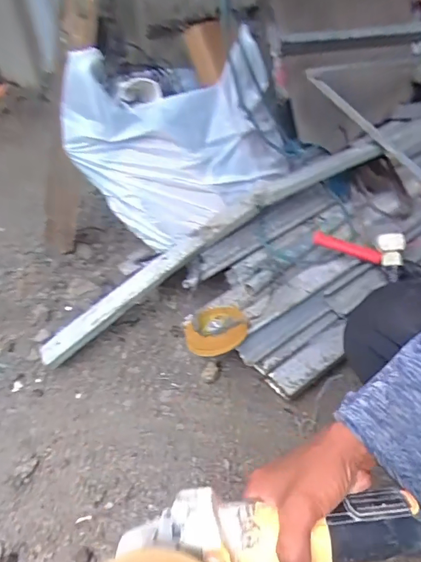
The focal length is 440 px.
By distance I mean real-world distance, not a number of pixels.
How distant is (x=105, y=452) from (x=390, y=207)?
77.3cm

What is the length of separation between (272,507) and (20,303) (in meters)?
0.750

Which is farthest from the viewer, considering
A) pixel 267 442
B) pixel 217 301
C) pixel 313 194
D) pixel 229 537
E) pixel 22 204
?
pixel 22 204

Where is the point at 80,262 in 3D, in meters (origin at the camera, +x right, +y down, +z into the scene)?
(-0.305, -0.045, 1.027)

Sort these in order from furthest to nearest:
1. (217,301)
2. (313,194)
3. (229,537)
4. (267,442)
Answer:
1. (313,194)
2. (217,301)
3. (267,442)
4. (229,537)

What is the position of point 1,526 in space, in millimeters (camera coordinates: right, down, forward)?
(-302, 355, 631)

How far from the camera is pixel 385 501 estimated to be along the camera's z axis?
375 millimetres

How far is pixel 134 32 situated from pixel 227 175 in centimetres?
31.7

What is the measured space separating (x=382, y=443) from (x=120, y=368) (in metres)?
0.547

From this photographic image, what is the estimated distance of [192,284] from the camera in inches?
32.82

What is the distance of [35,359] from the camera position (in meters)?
0.838

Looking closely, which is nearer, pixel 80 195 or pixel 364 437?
pixel 364 437

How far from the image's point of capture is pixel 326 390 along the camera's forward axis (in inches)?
27.50

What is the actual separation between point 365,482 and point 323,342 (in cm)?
36.7

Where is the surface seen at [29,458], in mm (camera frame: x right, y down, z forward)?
(-292, 285, 702)

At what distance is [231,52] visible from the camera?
0.772 metres

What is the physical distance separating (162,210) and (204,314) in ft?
0.720

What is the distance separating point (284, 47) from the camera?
85.9 cm

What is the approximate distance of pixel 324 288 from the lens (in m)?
0.775

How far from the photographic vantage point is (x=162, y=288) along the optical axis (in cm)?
92.1

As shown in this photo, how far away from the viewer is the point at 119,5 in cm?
83.4

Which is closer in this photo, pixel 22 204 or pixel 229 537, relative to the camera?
pixel 229 537
